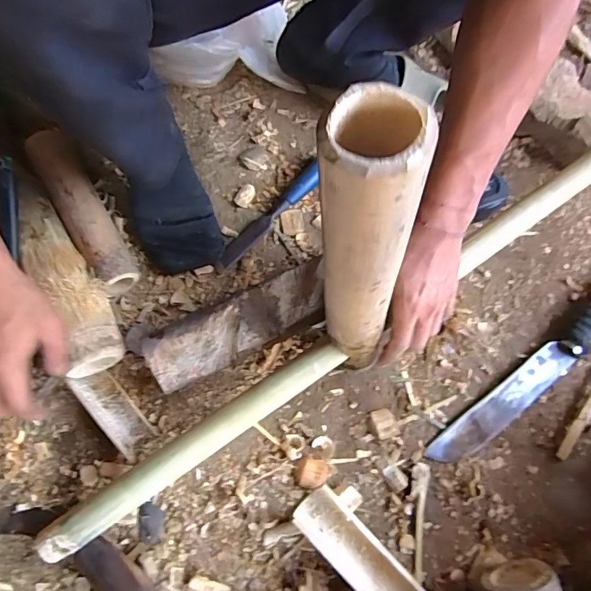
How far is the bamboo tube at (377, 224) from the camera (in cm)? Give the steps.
Edge pixels: (401, 89), (330, 337)
Real size: about 19.9 cm
Size in pixels = sqrt((401 - 330)^2 + (337 - 89)^2) = 258 px
Focal length: about 440 px
Depth = focal length * real size / size in pixels = 440 * 19.9 / 258 = 33.9 cm
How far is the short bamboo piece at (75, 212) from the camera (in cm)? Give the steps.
Edge pixels: (36, 131), (125, 291)
Real size: about 22.6 cm
Size in pixels = sqrt((125 - 36)^2 + (291 - 131)^2) = 183 px
Depth = focal length * real size / size in pixels = 440 * 22.6 / 183 = 54.3 cm
